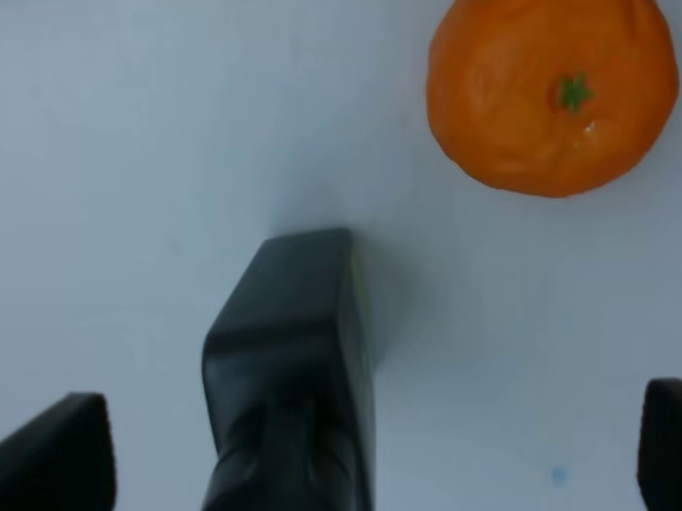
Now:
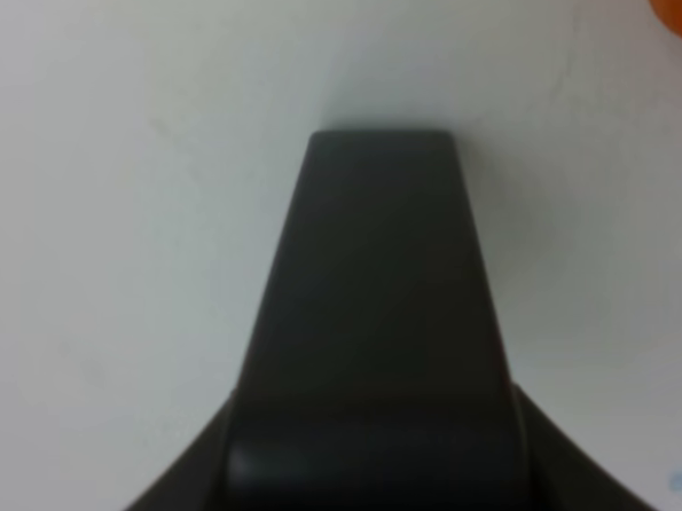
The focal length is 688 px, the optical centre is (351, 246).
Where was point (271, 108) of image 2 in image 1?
[241, 226]
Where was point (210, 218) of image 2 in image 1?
[207, 303]
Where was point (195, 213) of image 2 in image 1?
[197, 300]
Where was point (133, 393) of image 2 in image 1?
[156, 444]
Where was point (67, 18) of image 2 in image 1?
[117, 185]
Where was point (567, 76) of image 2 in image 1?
[416, 191]
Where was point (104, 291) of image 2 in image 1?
[137, 364]
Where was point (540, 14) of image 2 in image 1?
[392, 158]
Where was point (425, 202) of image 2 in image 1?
[327, 259]
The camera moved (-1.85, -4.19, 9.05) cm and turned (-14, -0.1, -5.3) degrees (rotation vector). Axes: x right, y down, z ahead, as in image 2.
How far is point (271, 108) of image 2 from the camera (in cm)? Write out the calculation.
Match in image 1: (241, 226)
Lens distortion: small
With the camera's turn undone = (241, 226) rotated by (14, 0.1, 5.3) degrees = (248, 43)
Parallax in y = 43 - 108 = -65 px
Pixels from centre = 43 - 246 = -203 px
Depth = (focal length × move down - pixels from centre × move ahead) / parallax = (688 × (-4.19) - (-203) × 9.05) / (-65) = (-2882.72 - (-1837.15)) / (-65) = -1045.57 / (-65) = 16.1 cm
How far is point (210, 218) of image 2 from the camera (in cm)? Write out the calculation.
Match in image 1: (207, 303)
Lens distortion: small
With the camera's turn undone = (207, 303) rotated by (14, 0.1, 5.3) degrees = (210, 120)
Parallax in y = 120 - 218 = -98 px
Pixels from centre = 120 - 246 = -126 px
Depth = (focal length × move down - pixels from centre × move ahead) / parallax = (688 × (-4.19) - (-126) × 9.05) / (-98) = (-2882.72 - (-1140.3)) / (-98) = -1742.42 / (-98) = 17.8 cm
